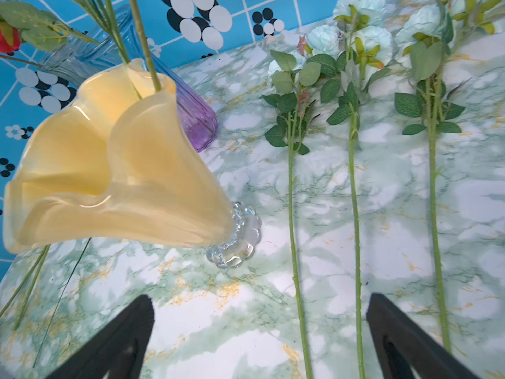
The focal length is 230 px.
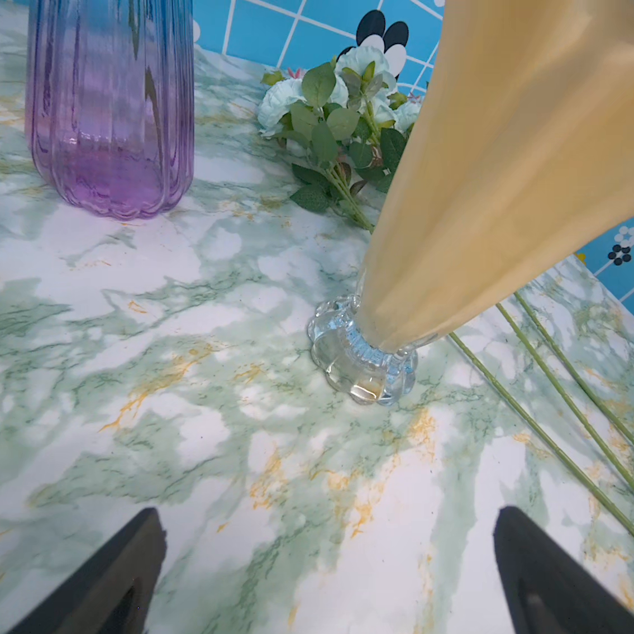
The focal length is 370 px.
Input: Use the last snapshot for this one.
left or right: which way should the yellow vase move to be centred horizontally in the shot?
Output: Left
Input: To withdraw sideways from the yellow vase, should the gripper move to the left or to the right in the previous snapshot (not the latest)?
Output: Right
